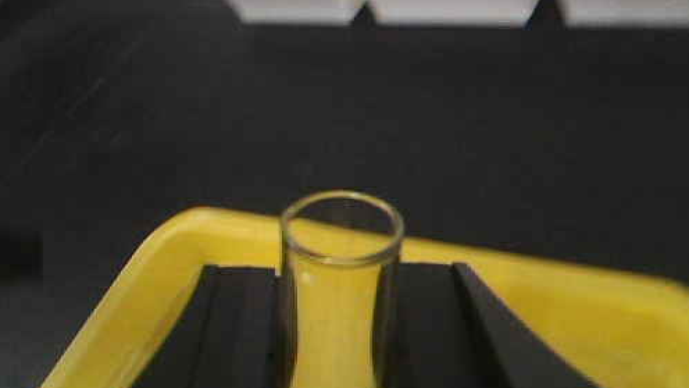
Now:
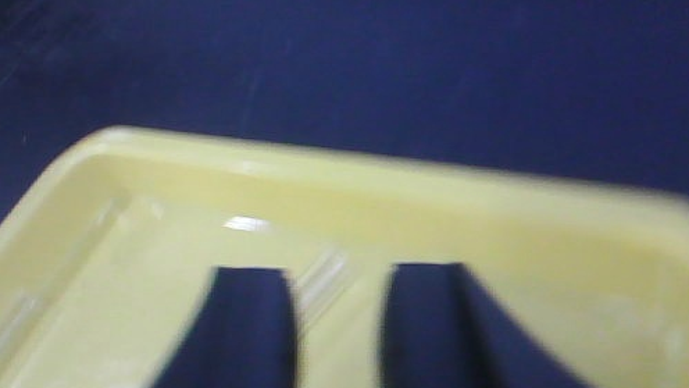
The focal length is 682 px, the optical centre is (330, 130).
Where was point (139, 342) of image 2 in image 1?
hidden
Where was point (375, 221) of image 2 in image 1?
hidden
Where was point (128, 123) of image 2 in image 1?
[205, 203]
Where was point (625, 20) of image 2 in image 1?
[617, 132]
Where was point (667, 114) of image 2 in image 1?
[654, 209]
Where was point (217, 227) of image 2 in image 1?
hidden
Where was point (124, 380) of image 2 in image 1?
out of view
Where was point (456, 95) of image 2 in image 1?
[487, 188]
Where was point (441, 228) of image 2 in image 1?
hidden
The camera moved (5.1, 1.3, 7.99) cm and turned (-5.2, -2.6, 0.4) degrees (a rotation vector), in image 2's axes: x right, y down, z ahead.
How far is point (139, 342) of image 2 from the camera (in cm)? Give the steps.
In image 1: hidden, so can't triangulate
Depth ~ 29.6 cm
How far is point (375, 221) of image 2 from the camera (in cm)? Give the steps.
In image 1: hidden, so can't triangulate
Depth ~ 25.9 cm
